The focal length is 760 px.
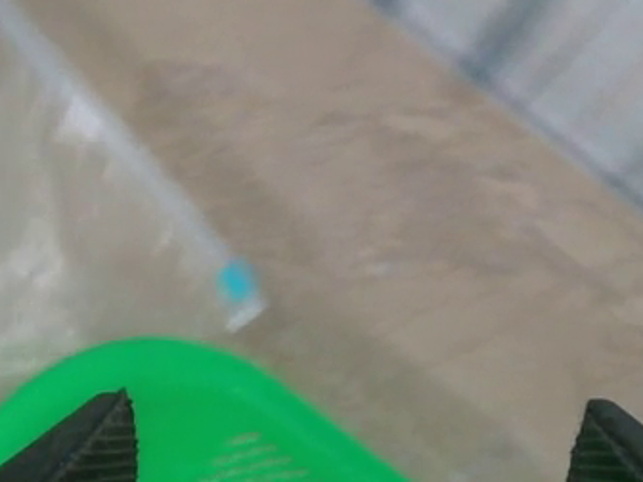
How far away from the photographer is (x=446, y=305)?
1.393 feet

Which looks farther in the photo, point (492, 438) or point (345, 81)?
point (345, 81)

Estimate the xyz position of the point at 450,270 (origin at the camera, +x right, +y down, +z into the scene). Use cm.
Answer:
(7.5, 1.7, 43.6)

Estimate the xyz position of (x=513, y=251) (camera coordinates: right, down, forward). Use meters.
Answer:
(0.117, 0.006, 0.455)

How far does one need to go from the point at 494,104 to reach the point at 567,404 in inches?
7.98

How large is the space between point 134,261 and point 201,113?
99 millimetres

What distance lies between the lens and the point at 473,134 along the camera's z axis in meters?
0.49

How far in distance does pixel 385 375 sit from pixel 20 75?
0.25m

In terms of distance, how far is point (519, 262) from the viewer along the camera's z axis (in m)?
0.45

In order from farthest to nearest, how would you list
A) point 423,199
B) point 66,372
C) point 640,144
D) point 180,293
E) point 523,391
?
point 640,144, point 423,199, point 523,391, point 180,293, point 66,372

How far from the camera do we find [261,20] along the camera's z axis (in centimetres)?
47.4

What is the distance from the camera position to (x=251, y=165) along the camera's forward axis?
0.42 m

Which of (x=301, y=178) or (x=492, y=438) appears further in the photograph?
(x=301, y=178)

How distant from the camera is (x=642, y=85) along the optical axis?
46.5cm

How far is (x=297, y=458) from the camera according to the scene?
28.2 centimetres

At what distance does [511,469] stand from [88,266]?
0.24 m

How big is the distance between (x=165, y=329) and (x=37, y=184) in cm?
9.9

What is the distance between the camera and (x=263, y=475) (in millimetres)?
300

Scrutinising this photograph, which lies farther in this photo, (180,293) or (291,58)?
(291,58)

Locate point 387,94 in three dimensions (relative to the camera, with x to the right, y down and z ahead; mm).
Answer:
(43, -94, 479)

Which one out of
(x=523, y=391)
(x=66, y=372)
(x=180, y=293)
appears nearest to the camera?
(x=66, y=372)

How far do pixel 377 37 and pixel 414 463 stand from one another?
0.27 meters

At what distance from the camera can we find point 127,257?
1.250ft
